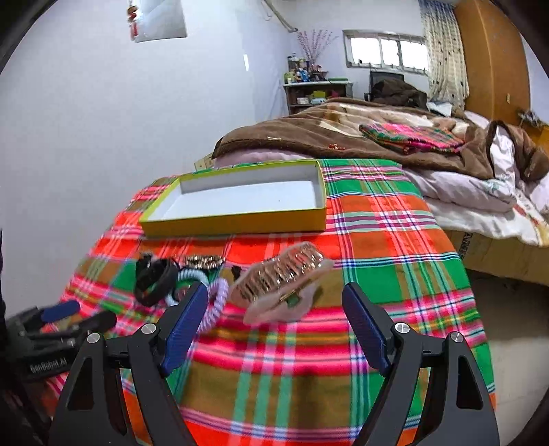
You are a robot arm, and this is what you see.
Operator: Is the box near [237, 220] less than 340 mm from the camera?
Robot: yep
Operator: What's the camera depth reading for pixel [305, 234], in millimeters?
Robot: roughly 253 mm
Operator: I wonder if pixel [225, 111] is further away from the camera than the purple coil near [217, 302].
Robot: yep
